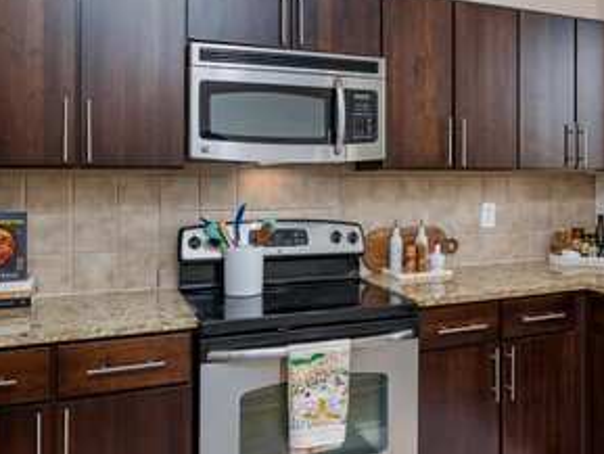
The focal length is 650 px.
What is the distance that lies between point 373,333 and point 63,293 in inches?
46.9

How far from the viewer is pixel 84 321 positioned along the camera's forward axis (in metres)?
2.22

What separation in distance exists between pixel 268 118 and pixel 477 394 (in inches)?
52.9

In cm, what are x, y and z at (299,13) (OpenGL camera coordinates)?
(0, 83, -253)

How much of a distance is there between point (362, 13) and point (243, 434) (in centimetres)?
163

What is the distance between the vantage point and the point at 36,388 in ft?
6.86

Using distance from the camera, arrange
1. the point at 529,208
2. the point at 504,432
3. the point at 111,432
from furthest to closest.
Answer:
the point at 529,208
the point at 504,432
the point at 111,432

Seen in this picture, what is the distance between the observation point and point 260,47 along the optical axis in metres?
2.48

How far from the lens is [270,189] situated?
2.87 m

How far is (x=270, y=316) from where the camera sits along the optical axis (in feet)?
7.18

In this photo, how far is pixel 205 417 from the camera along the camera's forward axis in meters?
2.16

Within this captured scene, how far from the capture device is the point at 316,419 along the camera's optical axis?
221cm

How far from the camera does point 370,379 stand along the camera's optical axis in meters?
2.34

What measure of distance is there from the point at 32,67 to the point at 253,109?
2.37 feet

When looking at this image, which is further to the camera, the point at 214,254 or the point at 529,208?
the point at 529,208

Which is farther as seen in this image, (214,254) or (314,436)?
(214,254)

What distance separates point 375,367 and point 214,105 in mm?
1101

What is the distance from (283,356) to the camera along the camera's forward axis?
86.3 inches

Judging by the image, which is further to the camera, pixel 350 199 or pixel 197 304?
pixel 350 199

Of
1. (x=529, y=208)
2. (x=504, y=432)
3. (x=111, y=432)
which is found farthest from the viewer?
(x=529, y=208)

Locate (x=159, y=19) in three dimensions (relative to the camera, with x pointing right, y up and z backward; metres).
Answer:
(-0.49, 0.74, -2.39)

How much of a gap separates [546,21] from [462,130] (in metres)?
0.70

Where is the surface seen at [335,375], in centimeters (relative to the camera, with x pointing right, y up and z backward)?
(12, -49, -222)
